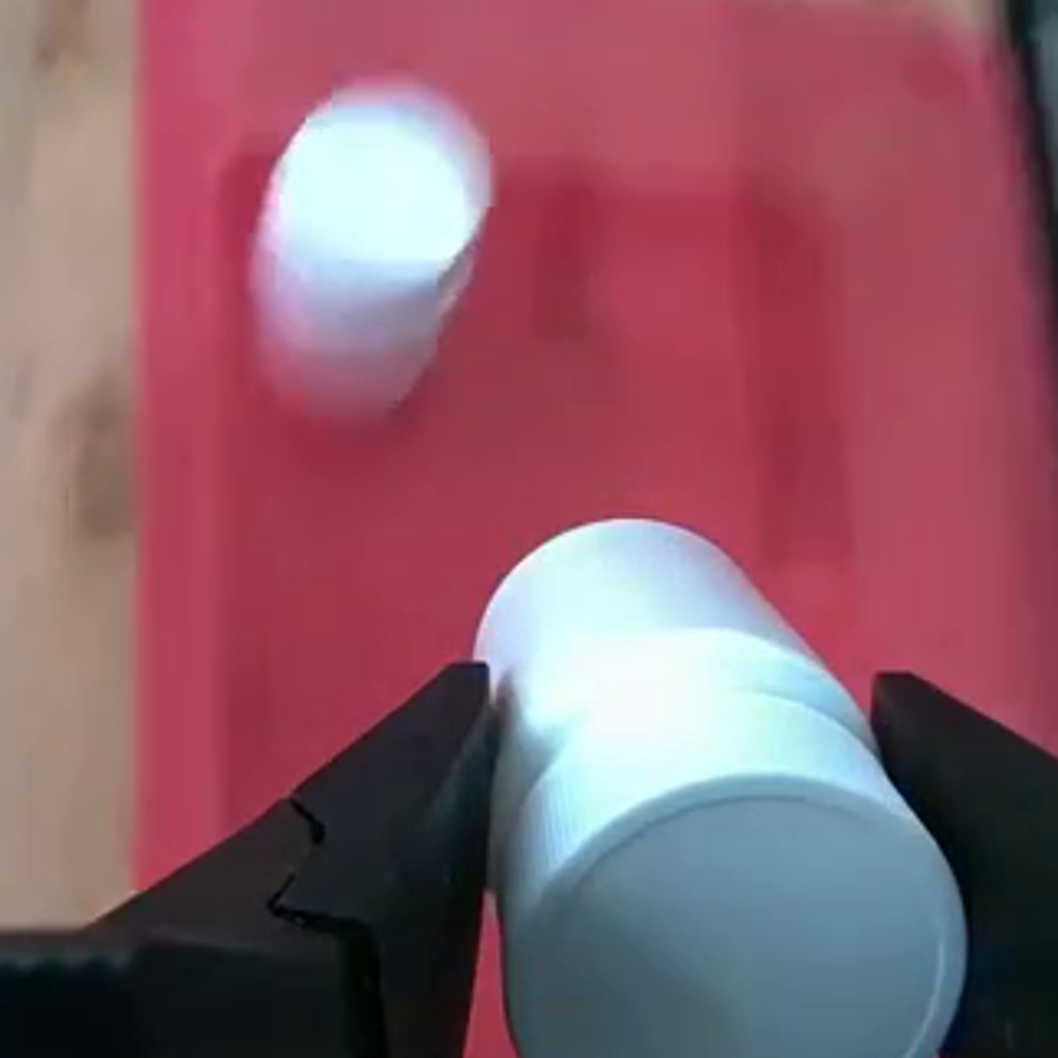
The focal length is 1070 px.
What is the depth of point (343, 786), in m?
0.077
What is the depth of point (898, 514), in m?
0.297
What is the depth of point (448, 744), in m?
0.085
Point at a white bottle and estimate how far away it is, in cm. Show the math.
Location: (721, 878)
Opposite edges: (494, 838), (907, 809)
Size in the image = √((907 − 494)² + (838 − 809)²) = 414 px
True size ≈ 3.2 cm
Depth = focal length × true size ÷ size in the image = 1070 × 3.2 ÷ 414 = 8.3 cm
